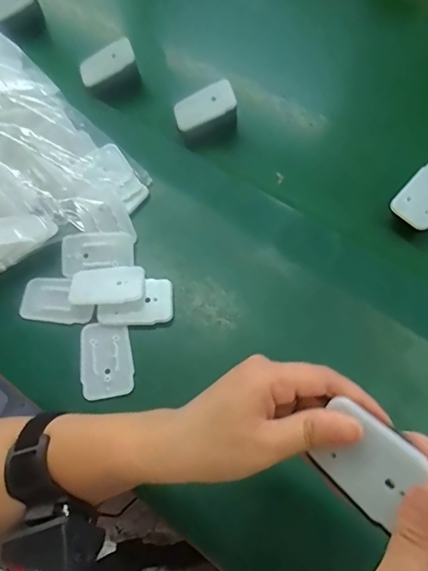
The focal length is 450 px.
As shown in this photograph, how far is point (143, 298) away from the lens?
416mm

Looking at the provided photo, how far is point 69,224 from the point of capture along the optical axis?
1.444 ft

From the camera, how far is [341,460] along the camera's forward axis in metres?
0.248

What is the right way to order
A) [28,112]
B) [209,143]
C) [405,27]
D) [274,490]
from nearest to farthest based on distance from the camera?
[274,490], [28,112], [209,143], [405,27]

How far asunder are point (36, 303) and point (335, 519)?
31.3 centimetres

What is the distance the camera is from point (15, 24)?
0.569 metres

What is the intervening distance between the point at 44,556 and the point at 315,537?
0.198 meters

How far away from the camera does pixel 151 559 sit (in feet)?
1.308

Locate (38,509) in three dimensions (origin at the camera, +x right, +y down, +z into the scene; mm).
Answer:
(-113, 144, 291)

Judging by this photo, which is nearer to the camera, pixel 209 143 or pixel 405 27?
pixel 209 143

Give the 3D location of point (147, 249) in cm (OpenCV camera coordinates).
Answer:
(-6.6, -3.5, 44.8)

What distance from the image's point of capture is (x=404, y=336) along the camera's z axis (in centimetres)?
40.7

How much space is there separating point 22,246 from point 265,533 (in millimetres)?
325

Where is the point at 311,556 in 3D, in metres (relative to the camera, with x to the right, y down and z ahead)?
(0.073, 0.203, 0.339)

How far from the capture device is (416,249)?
1.440 ft

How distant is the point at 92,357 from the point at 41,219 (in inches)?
5.93

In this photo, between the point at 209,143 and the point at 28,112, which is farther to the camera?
the point at 209,143

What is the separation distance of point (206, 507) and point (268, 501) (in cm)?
4.9

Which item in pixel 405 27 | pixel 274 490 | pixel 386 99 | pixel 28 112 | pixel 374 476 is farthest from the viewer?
pixel 386 99

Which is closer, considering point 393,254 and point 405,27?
point 393,254

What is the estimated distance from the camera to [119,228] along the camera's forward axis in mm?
446

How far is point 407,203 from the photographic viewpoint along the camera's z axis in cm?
43.0

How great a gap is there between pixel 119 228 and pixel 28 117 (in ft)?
0.463
